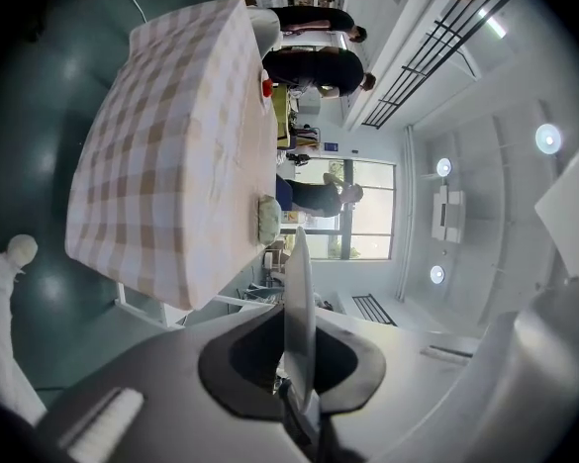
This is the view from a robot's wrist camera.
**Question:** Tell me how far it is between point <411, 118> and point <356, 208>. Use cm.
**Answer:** Around 343.1 cm

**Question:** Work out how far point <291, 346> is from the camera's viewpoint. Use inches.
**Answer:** Around 3.3 in

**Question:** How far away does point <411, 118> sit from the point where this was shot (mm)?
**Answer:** Around 3112 mm

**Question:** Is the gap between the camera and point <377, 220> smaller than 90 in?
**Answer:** No

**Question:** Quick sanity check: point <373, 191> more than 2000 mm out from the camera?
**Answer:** Yes

